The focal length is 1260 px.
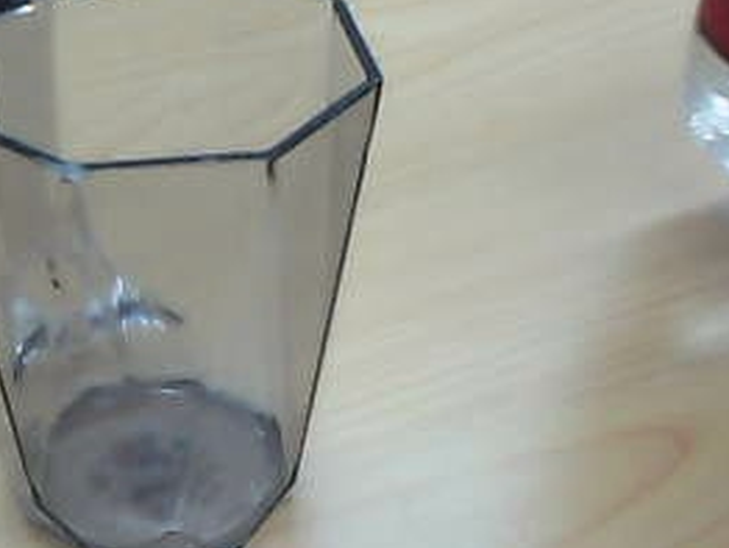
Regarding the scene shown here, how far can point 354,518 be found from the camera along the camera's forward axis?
27.0 centimetres

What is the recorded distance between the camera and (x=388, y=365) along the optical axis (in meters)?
0.312

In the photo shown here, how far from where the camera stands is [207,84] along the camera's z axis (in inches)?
10.12

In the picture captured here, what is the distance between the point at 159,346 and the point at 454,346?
120 mm

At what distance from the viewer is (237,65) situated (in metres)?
0.251

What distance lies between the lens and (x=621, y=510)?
0.918 ft

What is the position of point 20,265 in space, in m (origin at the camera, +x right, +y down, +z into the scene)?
(-0.057, -0.002, 0.204)

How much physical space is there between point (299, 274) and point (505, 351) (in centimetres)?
11.7

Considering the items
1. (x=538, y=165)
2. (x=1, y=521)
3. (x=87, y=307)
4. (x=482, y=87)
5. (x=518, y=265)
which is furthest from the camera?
(x=482, y=87)

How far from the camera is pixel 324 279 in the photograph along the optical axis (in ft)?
0.730

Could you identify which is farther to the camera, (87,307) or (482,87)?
(482,87)

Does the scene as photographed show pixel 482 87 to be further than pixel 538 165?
Yes

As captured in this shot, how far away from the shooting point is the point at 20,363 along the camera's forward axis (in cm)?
22.0

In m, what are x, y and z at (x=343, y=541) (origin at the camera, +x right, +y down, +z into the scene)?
(-0.004, 0.056, 0.265)

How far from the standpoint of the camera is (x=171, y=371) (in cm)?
21.9

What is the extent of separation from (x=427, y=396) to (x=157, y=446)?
0.090 meters

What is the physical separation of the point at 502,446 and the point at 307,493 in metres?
0.048
